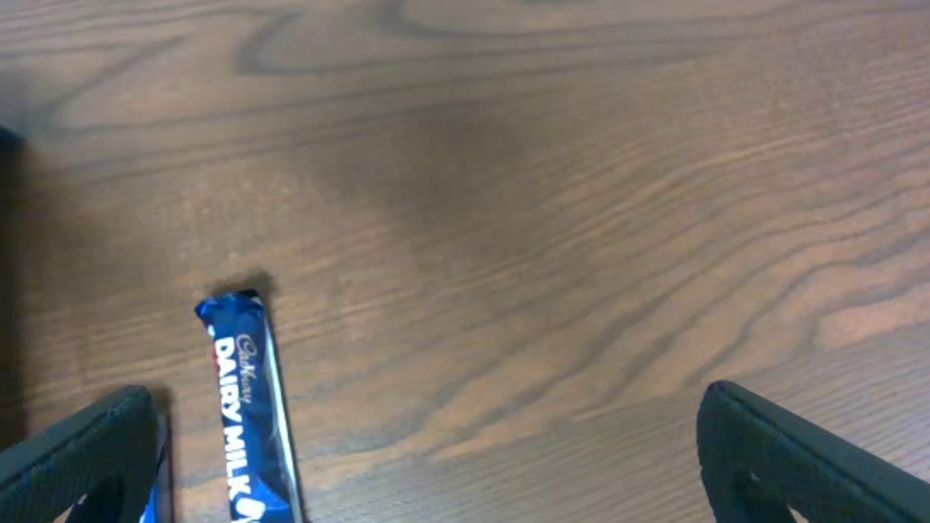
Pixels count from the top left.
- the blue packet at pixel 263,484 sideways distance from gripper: 74 mm left
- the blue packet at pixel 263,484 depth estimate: 258 mm
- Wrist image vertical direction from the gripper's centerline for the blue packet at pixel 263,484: down
